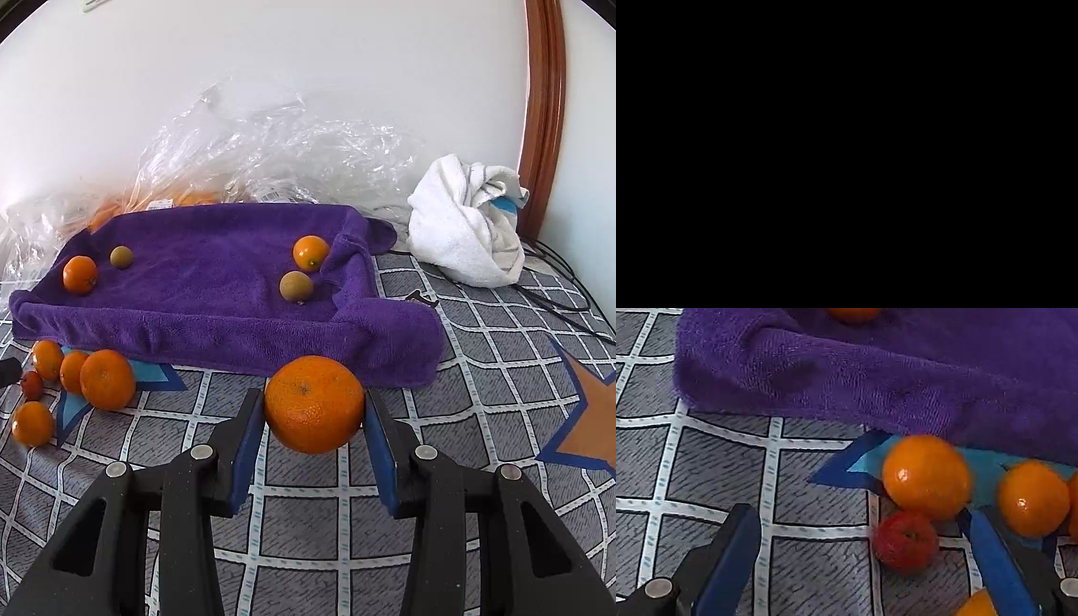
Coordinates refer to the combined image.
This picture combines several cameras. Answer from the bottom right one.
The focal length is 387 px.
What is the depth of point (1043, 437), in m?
0.171
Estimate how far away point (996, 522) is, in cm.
9.8
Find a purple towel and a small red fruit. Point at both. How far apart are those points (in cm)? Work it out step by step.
Purple towel: at (998, 352), depth ≈ 22.2 cm
Small red fruit: at (905, 541), depth ≈ 12.7 cm
Gap in the image plane ≈ 10.4 cm
Depth gap = 22.2 − 12.7 = 9.5 cm
Straight-line distance = √(gap in the image plane² + depth gap²) = √(10.4² + 9.5²) = 14.1 cm
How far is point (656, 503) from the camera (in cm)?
12.8
